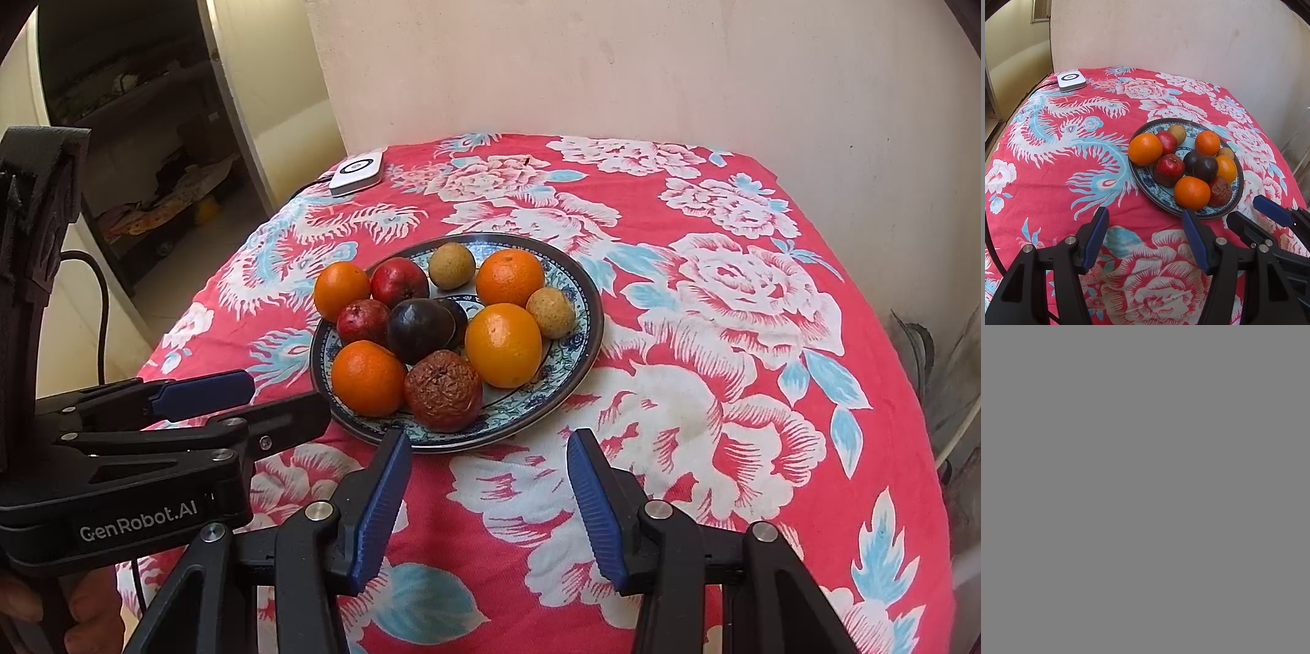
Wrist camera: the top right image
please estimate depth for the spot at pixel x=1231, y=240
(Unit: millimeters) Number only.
131
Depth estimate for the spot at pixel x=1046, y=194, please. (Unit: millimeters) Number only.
130
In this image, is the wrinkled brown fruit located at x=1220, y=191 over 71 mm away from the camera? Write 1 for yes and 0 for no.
1
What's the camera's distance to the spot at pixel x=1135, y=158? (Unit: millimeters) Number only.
143
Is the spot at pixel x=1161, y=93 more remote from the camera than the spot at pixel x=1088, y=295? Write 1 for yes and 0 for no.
1
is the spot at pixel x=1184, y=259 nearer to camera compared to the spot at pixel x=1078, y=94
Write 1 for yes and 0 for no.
1
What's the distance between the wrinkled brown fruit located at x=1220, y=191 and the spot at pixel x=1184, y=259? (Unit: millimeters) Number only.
72
